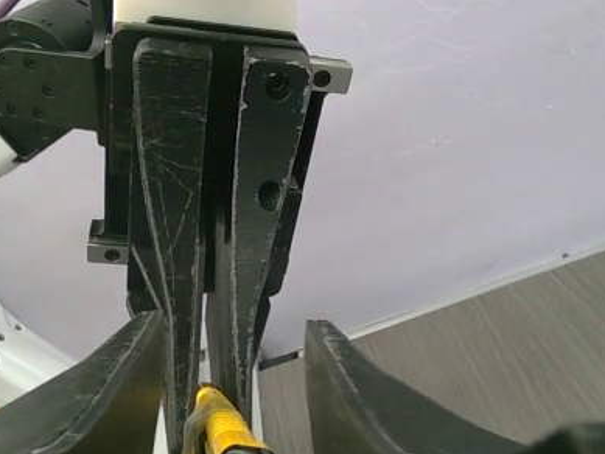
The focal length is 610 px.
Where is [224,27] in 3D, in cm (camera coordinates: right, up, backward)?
(-2.2, 5.5, -17.0)

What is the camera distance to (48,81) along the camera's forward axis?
265 mm

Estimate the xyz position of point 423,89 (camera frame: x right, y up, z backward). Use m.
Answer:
(0.128, 0.147, -0.678)

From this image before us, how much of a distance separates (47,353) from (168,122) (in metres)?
0.338

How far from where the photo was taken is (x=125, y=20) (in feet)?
0.555

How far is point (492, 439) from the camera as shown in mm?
77

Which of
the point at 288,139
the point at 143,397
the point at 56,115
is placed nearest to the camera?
the point at 143,397

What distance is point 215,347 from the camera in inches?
7.04

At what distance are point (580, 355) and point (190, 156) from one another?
1.800 ft

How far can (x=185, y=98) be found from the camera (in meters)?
0.164

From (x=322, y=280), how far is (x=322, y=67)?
0.608 m

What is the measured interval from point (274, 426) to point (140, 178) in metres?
0.532

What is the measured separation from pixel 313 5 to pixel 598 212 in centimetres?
43.1

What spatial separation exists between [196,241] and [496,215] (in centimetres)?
64.5

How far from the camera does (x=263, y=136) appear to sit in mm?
170

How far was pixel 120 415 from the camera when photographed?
9.7 centimetres

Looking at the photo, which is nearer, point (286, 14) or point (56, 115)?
point (286, 14)

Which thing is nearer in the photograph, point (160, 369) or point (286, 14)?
point (160, 369)

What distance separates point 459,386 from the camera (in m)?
0.621

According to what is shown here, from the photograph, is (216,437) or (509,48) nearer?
(216,437)

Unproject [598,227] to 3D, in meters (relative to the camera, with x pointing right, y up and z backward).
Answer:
(0.362, -0.002, -0.785)

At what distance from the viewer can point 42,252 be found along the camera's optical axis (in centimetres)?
71.1

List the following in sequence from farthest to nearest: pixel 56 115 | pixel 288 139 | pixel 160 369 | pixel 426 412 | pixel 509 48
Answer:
pixel 509 48 → pixel 56 115 → pixel 288 139 → pixel 160 369 → pixel 426 412
